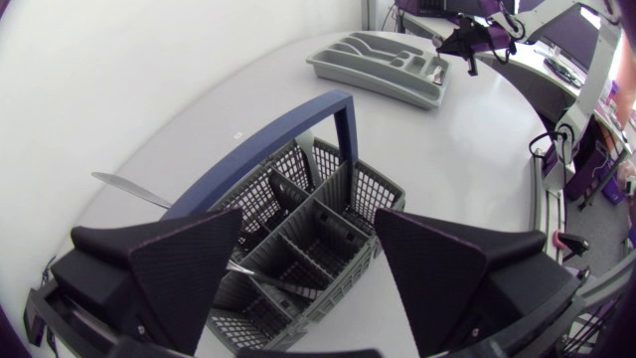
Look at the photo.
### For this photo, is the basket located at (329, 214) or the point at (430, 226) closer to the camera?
point at (430, 226)

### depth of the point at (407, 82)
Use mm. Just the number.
502

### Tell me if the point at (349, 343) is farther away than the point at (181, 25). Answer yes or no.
no

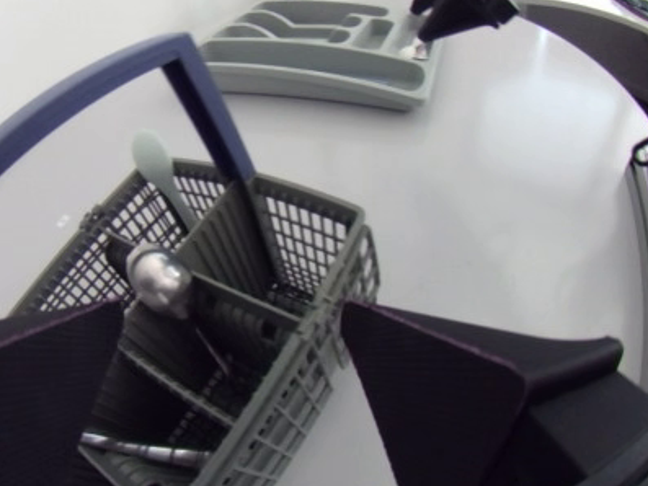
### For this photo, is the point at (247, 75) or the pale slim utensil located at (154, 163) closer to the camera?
pale slim utensil located at (154, 163)

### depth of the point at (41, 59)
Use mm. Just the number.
461

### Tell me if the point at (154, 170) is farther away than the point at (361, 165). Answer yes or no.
no

